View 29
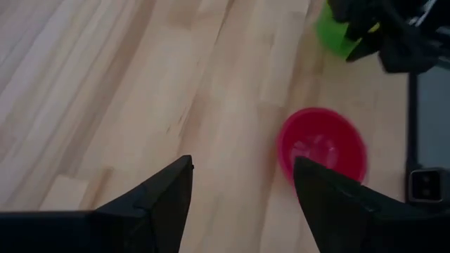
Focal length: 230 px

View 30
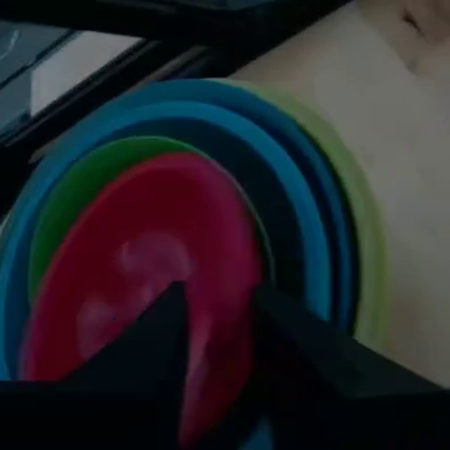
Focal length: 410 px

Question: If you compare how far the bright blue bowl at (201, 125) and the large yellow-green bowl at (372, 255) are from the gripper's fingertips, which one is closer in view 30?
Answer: large yellow-green bowl

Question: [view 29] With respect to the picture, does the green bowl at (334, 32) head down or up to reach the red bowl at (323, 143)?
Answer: down

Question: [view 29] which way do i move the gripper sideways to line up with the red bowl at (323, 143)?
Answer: right

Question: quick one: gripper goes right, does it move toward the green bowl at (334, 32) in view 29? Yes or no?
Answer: yes

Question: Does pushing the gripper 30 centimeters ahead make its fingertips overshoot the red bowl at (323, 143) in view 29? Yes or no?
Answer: yes

